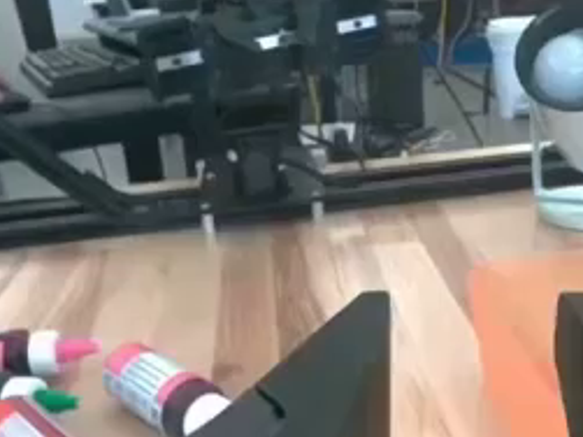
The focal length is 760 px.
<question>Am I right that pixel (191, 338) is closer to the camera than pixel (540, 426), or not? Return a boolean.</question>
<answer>False</answer>
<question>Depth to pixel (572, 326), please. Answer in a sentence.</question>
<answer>The distance from the camera to pixel (572, 326) is 93 millimetres.</answer>
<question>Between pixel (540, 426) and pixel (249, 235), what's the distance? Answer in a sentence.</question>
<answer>distance from pixel (540, 426) to pixel (249, 235) is roughly 400 millimetres</answer>
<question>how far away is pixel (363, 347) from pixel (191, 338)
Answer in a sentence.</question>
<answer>The vector from pixel (191, 338) to pixel (363, 347) has a length of 469 millimetres.</answer>
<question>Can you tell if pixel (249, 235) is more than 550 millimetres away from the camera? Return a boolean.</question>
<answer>True</answer>
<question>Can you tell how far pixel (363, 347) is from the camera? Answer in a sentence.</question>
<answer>Seen from the camera, pixel (363, 347) lies at a depth of 86 millimetres.</answer>
